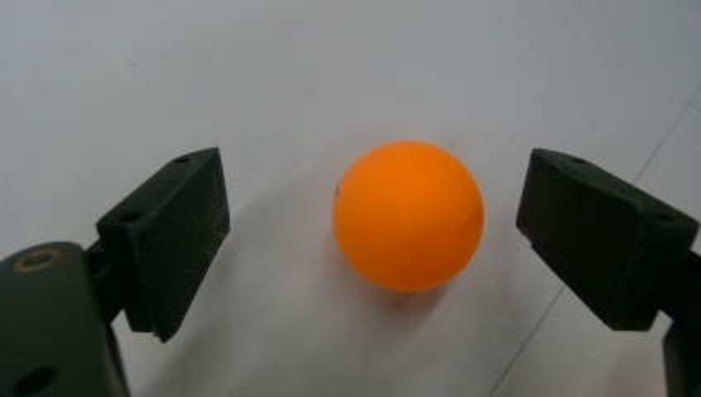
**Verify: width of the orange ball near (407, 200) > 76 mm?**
Nope

